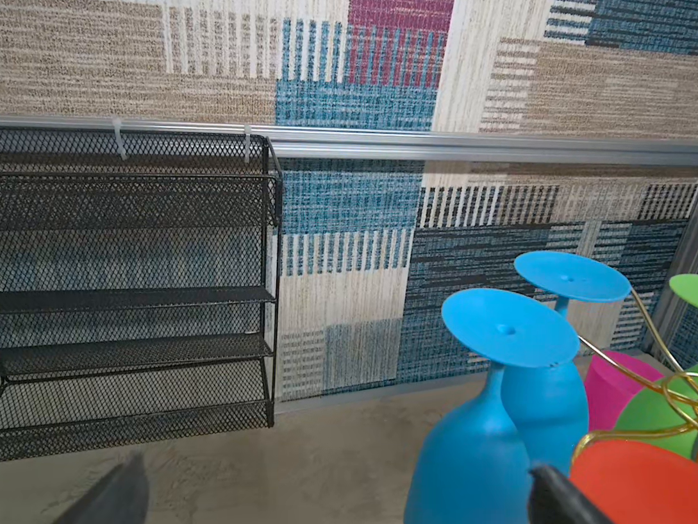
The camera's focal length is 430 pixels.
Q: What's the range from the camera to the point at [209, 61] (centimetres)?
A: approx. 46.7 cm
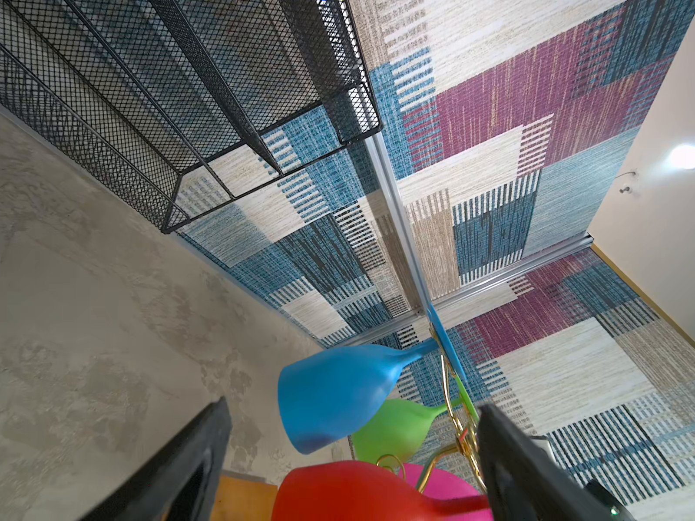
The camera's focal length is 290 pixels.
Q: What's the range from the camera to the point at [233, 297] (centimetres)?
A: approx. 60.7 cm
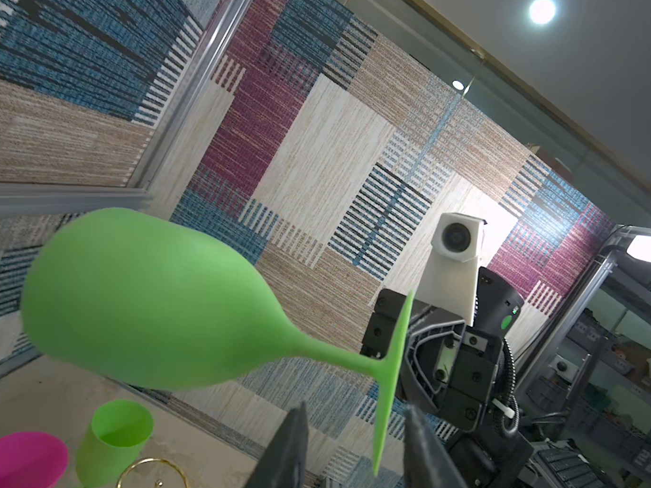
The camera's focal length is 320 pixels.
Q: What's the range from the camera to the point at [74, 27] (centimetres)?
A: approx. 43.4 cm
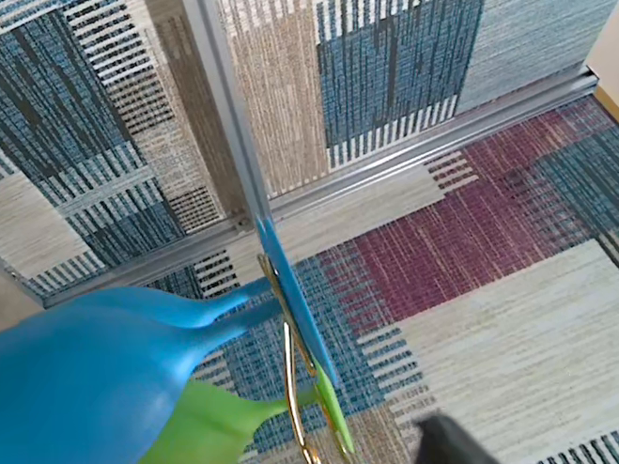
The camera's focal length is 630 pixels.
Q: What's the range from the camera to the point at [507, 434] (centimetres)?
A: approx. 97.8 cm
